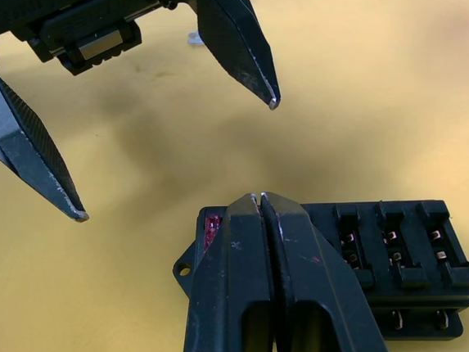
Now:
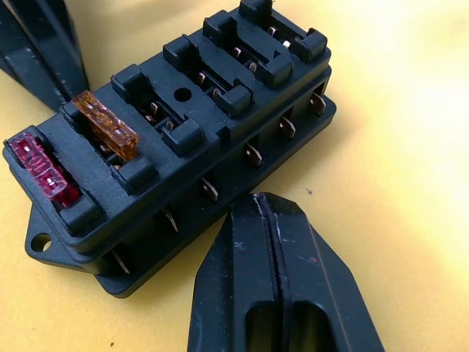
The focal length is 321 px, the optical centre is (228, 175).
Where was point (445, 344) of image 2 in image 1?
out of view
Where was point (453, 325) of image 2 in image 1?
out of view
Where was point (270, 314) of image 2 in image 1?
on the gripper
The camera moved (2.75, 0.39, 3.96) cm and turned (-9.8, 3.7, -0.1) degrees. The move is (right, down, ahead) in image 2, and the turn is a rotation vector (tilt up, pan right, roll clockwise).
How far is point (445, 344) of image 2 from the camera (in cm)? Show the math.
Same point in image 1: out of view, so can't triangulate
Estimated depth ~ 8.4 cm
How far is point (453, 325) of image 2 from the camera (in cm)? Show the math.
Same point in image 1: out of view, so can't triangulate
Estimated depth ~ 8.6 cm
